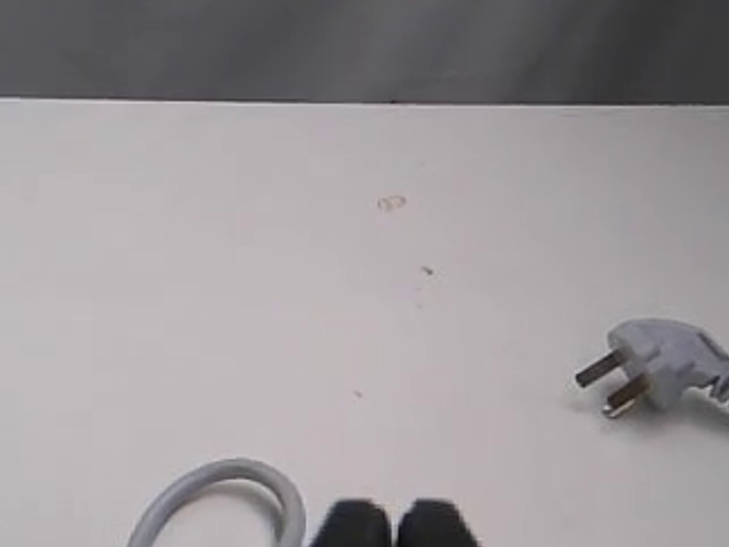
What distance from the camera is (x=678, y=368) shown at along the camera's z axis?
41.2cm

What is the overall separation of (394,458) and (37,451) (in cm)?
13.0

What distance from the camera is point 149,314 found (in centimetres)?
48.0

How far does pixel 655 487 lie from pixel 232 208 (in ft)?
0.87

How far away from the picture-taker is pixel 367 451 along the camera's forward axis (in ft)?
1.33

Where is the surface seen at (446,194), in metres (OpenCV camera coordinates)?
(0.043, -0.041, 0.586)

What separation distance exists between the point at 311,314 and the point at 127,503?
0.14m

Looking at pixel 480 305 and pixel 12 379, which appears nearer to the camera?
pixel 12 379

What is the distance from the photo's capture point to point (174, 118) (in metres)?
0.66

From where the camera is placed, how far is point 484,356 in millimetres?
462

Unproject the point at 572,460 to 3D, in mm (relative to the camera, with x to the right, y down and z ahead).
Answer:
(77, 69, 406)

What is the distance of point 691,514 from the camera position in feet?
1.26

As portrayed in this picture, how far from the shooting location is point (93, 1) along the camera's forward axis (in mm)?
913

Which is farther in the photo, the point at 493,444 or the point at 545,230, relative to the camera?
the point at 545,230

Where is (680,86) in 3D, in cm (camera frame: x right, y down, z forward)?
(27.7, -16.3, 98.0)

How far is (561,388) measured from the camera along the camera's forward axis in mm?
443

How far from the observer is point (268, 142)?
0.63 metres

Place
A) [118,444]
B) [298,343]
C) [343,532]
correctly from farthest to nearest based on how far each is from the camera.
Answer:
[298,343] > [118,444] > [343,532]

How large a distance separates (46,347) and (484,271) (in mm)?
200

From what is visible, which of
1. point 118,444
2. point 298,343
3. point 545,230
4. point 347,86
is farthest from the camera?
point 347,86

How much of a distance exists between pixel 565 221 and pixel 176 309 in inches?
8.11

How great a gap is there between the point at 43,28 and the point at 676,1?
523 millimetres
